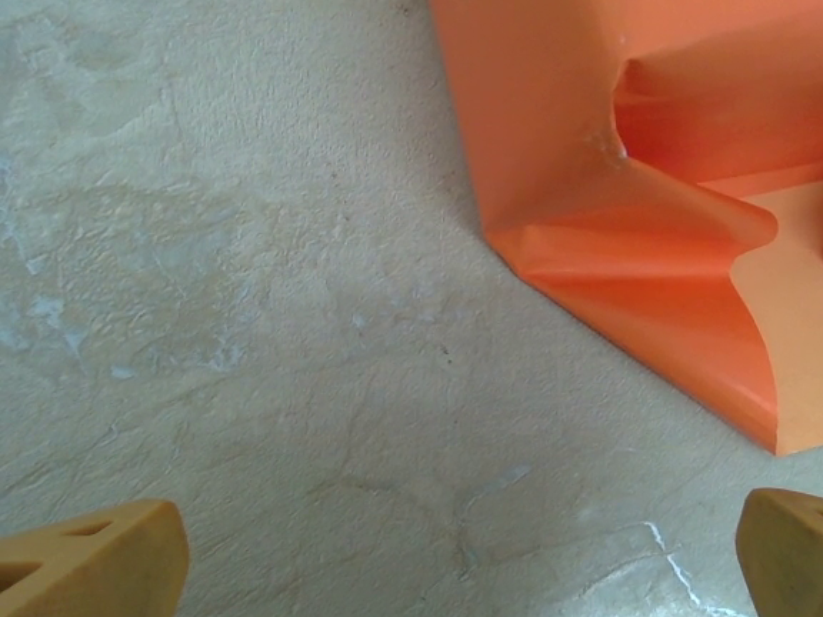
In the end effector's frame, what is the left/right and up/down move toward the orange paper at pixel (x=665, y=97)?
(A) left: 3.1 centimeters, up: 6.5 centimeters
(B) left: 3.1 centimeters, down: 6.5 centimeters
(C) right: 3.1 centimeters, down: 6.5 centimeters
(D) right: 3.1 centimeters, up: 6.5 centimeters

D

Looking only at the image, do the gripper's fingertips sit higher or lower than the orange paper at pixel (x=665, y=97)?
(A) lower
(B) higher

A

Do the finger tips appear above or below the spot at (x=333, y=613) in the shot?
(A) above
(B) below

A

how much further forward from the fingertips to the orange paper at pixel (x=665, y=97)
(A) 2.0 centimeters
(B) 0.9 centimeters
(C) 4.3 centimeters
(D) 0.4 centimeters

A

